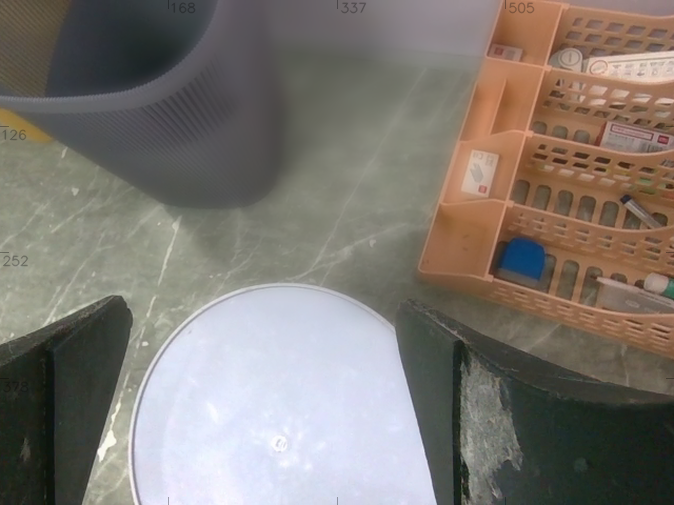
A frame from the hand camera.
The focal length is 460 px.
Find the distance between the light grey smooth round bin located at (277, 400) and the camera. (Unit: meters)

0.276 metres, roughly.

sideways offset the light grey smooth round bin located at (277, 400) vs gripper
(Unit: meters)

My estimate is 0.005 metres right.

